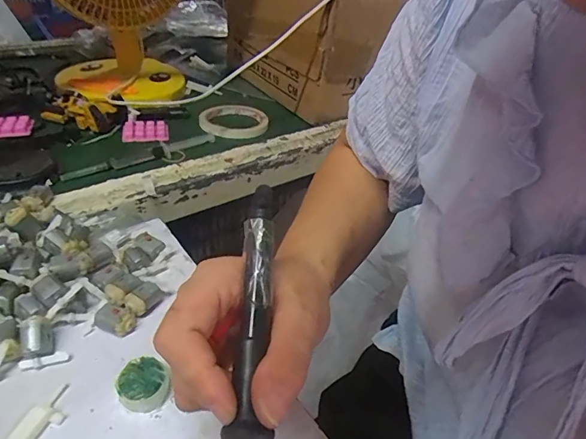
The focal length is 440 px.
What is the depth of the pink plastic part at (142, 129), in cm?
59.3
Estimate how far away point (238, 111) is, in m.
0.637
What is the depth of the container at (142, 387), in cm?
29.7
